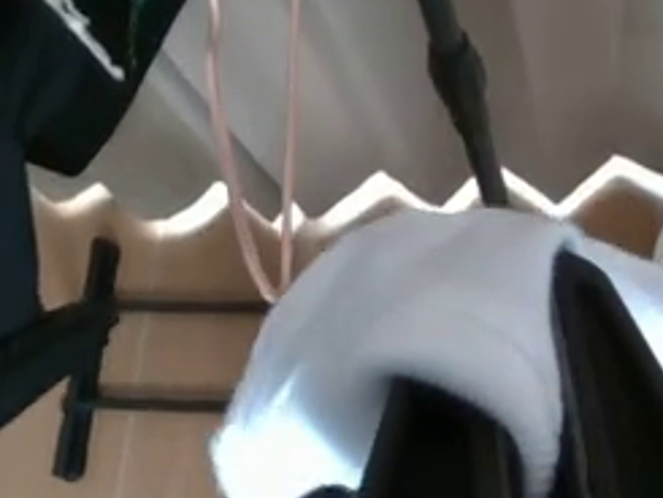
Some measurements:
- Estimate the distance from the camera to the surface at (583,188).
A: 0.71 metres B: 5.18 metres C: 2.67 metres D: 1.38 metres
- D
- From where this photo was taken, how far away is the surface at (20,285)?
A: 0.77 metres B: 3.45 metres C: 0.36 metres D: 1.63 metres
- A
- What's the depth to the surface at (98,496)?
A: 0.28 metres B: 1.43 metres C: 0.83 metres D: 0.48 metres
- B
